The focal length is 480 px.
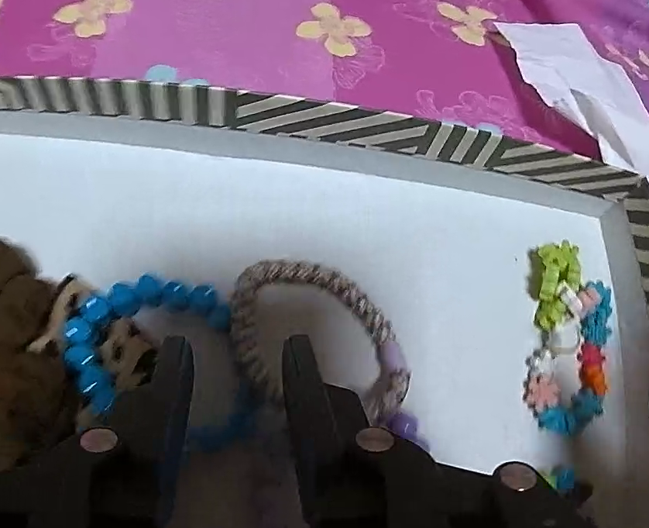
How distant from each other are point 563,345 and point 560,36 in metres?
0.18

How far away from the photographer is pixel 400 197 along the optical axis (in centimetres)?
18.8

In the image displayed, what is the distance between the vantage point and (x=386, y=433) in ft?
0.28

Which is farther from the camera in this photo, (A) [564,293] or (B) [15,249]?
(A) [564,293]

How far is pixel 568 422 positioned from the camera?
0.16 m

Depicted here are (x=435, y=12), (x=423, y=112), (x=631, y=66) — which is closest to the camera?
(x=423, y=112)

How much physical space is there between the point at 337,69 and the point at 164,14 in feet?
0.31

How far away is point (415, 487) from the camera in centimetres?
7.2

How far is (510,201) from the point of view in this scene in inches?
7.83

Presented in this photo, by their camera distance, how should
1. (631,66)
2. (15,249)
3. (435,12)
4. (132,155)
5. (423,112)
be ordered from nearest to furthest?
(15,249) → (132,155) → (423,112) → (435,12) → (631,66)

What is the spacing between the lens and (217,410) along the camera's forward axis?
0.14 metres

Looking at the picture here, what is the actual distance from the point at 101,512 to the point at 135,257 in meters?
0.11

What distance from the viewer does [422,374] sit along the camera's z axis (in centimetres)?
16.4

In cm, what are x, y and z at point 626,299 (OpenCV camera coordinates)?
(13.9, 1.8, 18.5)

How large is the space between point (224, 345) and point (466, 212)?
0.11 m

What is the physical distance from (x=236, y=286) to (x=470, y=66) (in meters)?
0.18

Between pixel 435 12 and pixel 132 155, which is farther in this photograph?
pixel 435 12

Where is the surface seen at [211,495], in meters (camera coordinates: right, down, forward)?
(-0.032, 0.073, 0.134)

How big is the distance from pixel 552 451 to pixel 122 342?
16.3 centimetres

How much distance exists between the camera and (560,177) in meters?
0.18

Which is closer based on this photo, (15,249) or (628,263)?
(15,249)

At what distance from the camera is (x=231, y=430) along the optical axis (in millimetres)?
139

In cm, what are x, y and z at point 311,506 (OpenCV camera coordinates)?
(-0.1, 4.1, 7.3)
